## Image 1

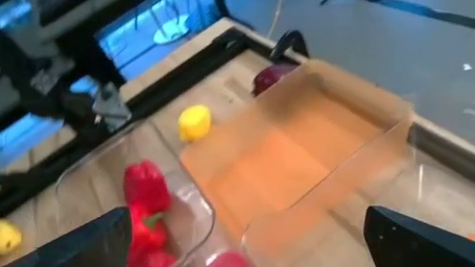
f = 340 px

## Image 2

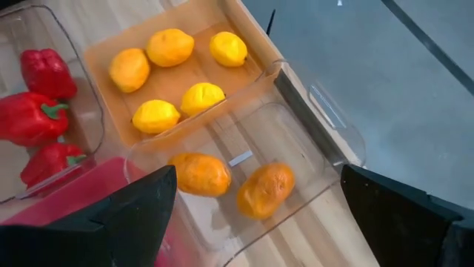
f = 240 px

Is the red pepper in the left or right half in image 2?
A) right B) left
B)
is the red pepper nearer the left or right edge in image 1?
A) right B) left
B)
